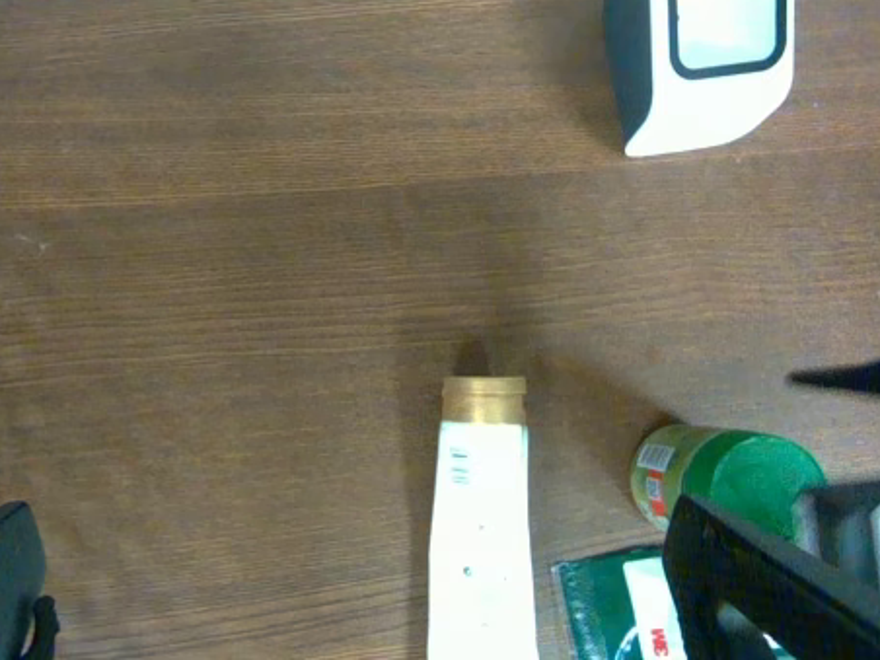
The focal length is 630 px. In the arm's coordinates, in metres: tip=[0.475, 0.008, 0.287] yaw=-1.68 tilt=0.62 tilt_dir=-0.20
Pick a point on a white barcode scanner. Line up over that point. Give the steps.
White barcode scanner: pixel (696, 10)
Where the gripper would land: (323, 442)
Offset right in the image ≈ 0.205 m
Offset up in the image ≈ 0.246 m
Image right, in the arm's axes = (cos(yaw), sin(yaw)) = (cos(-1.68), sin(-1.68)) = (-0.109, -0.994)
Image up, in the arm's axes = (-sin(yaw), cos(yaw)) = (0.994, -0.109)
Move = offset right × image right + offset up × image up = 0.205 × (-0.109, -0.994) + 0.246 × (0.994, -0.109) = (0.222, -0.231) m
Goal = tip + move = (0.475, 0.008) + (0.222, -0.231) = (0.697, -0.223) m
Length of the move = √(0.222² + (-0.231)²) = 0.320 m
Lined up before the move (within 0.02 m)? 0.320 ≥ 0.02, so no
